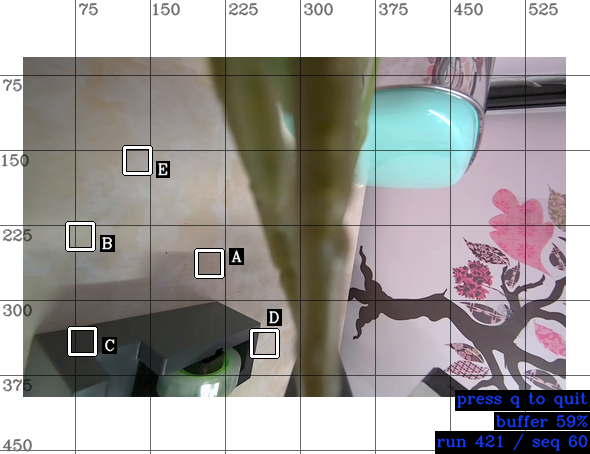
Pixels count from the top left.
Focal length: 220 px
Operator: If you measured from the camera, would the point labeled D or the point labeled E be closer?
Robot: the point labeled E
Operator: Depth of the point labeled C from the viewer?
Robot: 129 millimeters
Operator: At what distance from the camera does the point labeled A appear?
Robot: 209 millimeters
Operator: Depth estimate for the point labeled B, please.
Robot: 136 millimeters
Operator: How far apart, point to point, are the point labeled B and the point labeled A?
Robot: 89 millimeters
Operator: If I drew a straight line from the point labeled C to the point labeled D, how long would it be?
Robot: 206 millimeters
